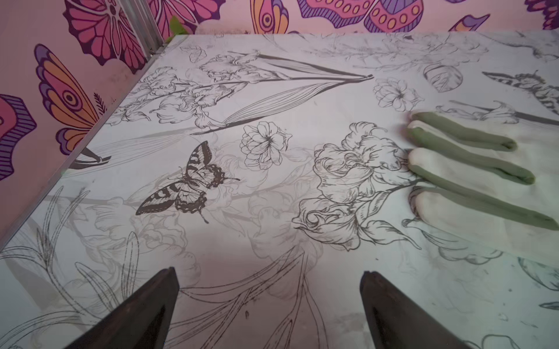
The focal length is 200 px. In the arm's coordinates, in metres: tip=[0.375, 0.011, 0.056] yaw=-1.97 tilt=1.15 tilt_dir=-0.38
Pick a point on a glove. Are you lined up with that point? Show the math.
Glove: at (490, 165)
Where the gripper would land if lowered straight down: (273, 297)
Error right in the image ≈ 0.184 m
Error up in the image ≈ 0.084 m
Image right, in the arm's axes = (cos(yaw), sin(yaw)) = (cos(-1.97), sin(-1.97)) = (-0.389, -0.921)
Image up, in the arm's axes = (-sin(yaw), cos(yaw)) = (0.921, -0.389)
Move = error right × image right + error up × image up = 0.184 × (-0.389, -0.921) + 0.084 × (0.921, -0.389) = (0.006, -0.202) m
Target = tip + move = (0.375, 0.011) + (0.006, -0.202) = (0.381, -0.191) m
Distance to move = √(0.006² + (-0.202)²) = 0.202 m
Lined up (within 0.02 m)? 0.202 ≥ 0.02, so no
